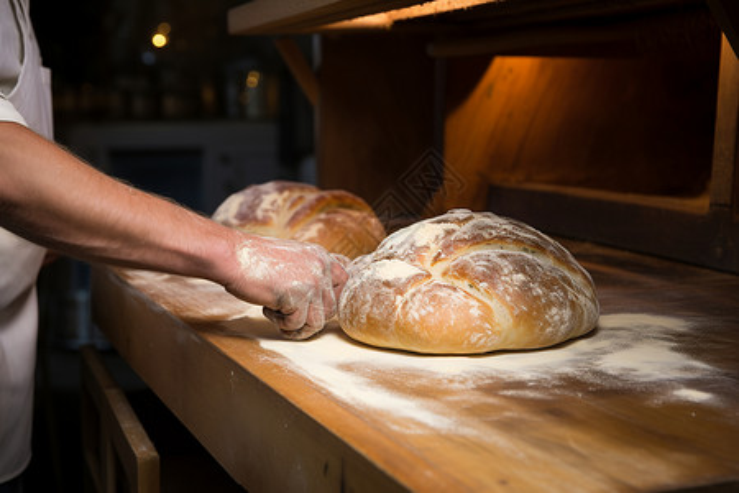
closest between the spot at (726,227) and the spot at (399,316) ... the spot at (399,316)
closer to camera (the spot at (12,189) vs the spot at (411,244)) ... the spot at (12,189)
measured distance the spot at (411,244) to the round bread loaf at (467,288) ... 9.5 centimeters
